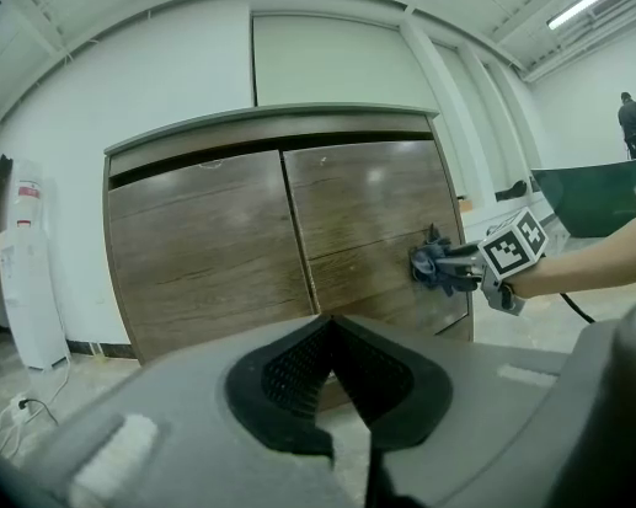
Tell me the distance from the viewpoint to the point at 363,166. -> It's about 32.6 cm away.
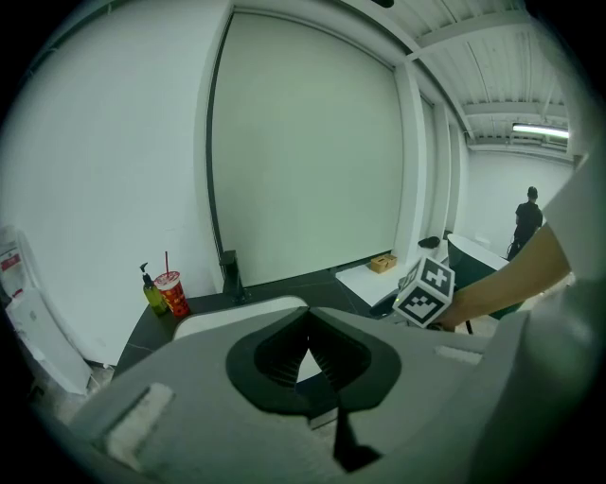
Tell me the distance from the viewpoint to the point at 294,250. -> It's about 90.2 cm away.
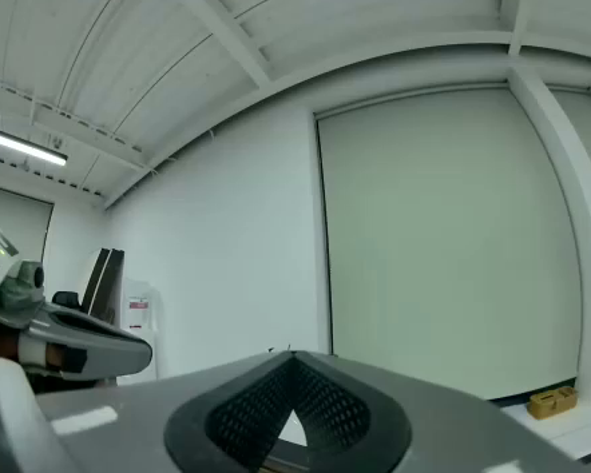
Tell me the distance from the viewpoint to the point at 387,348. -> It's about 91.7 cm away.
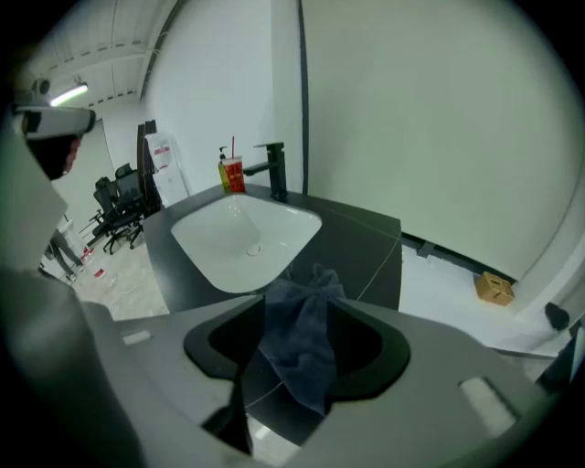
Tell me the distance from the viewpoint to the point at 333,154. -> It's about 60.7 cm away.
